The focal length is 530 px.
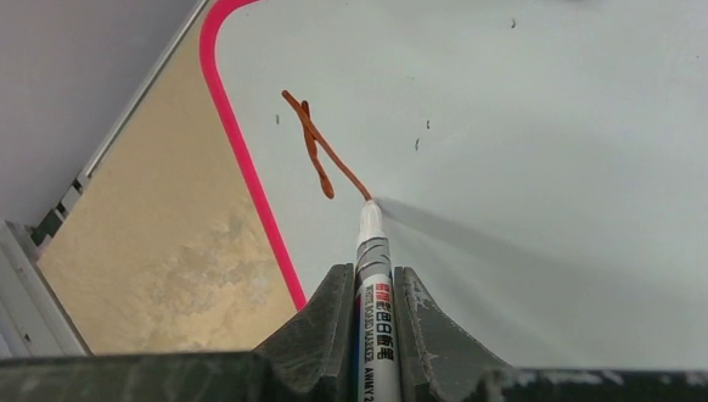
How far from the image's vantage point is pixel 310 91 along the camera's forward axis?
181 millimetres

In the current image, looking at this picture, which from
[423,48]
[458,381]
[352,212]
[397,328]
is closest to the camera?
[458,381]

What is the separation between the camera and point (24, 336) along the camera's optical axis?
50.2cm

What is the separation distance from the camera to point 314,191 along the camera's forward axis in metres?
0.193

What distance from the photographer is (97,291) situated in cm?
47.6

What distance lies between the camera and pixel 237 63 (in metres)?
0.186

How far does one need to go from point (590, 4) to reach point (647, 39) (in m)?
0.018

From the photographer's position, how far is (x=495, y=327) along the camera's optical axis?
0.594ft

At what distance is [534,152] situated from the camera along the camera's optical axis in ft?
0.524

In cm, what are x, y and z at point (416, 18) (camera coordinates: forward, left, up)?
(16.0, -1.9, 5.6)

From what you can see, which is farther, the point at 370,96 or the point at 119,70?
the point at 119,70

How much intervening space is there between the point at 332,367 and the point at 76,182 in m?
0.572

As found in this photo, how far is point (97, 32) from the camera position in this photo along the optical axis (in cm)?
52.2

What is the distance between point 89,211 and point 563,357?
467mm

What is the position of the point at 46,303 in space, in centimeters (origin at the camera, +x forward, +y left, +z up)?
(50.0, 28.1, -9.4)

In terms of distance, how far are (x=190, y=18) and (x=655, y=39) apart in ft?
1.607

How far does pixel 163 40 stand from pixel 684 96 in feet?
1.763

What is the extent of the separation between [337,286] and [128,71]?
52.4cm

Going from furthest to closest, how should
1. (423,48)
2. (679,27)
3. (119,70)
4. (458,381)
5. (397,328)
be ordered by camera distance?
1. (119,70)
2. (423,48)
3. (679,27)
4. (397,328)
5. (458,381)

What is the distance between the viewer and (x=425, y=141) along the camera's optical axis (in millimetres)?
172

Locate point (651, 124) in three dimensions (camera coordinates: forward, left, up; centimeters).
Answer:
(14.5, -8.5, 2.2)

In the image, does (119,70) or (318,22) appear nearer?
(318,22)

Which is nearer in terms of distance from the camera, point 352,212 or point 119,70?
point 352,212
